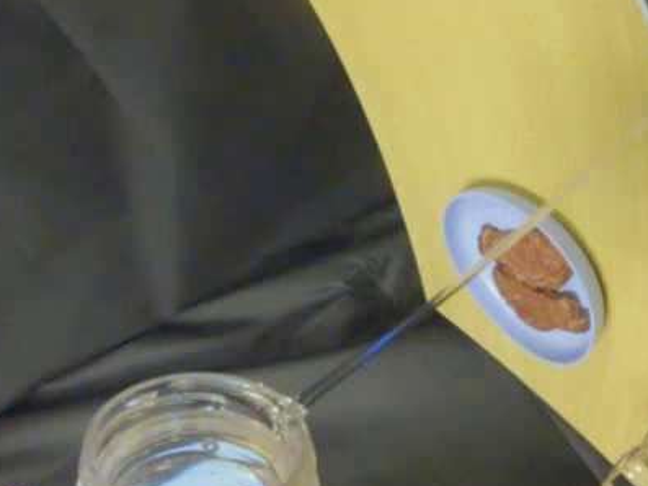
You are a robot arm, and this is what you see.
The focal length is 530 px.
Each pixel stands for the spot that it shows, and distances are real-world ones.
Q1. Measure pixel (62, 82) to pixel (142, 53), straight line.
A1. 156 mm

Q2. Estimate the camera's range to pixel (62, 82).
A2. 864 mm

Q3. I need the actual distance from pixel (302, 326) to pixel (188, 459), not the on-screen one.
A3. 946 mm

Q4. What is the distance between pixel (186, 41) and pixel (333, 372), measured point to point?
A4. 728 mm

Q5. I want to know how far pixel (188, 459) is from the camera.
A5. 86 mm

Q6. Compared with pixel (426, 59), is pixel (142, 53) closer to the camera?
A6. no

